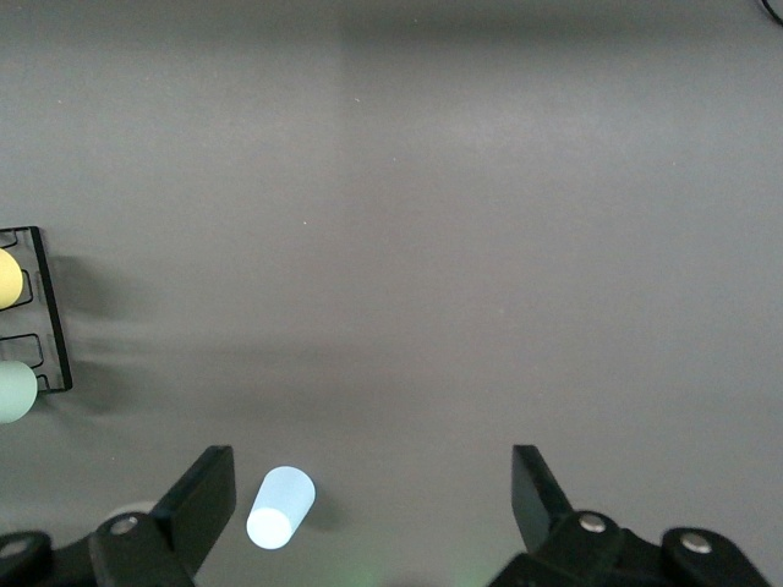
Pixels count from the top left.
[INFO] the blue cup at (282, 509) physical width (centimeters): 6.5
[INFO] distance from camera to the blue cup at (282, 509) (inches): 22.7
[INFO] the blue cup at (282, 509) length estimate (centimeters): 10.5
